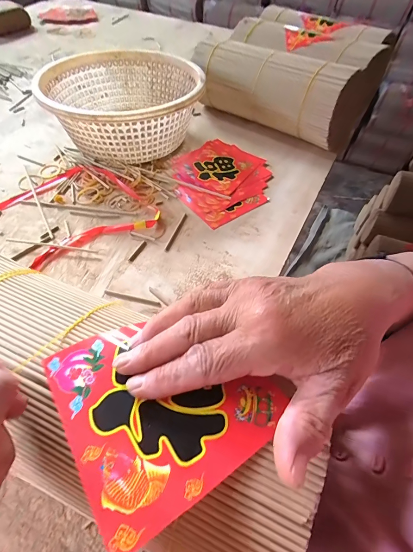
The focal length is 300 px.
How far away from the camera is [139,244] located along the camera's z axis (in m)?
0.426

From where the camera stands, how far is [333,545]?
20.4 cm

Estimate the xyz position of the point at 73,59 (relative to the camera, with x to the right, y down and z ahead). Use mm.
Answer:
(-245, -398, 557)

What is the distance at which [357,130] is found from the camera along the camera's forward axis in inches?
78.69

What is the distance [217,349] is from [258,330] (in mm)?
24

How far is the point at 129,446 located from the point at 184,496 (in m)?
0.037

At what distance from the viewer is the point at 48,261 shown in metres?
0.407

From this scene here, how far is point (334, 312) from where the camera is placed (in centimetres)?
16.9

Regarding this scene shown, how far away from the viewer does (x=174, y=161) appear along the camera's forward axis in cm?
55.2

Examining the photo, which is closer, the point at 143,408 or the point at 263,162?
the point at 143,408

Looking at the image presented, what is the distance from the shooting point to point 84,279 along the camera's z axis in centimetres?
39.1

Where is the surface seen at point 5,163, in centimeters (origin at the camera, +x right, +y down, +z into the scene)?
(-35.7, -19.9, 53.9)

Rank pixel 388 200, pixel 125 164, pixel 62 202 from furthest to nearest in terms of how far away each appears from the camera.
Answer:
pixel 388 200 > pixel 125 164 > pixel 62 202

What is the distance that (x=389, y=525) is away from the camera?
174mm

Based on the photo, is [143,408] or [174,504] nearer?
[174,504]

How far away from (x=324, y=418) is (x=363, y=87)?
2.137 ft

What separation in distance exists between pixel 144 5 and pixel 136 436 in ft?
6.677

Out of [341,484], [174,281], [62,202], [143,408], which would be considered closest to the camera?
[143,408]

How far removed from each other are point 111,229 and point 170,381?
32.5 cm

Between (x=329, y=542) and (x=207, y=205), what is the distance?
40.8cm

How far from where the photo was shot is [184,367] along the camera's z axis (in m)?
0.165

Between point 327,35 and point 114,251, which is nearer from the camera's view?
point 114,251

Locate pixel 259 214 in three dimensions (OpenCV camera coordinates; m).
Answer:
(0.083, -0.096, 0.469)
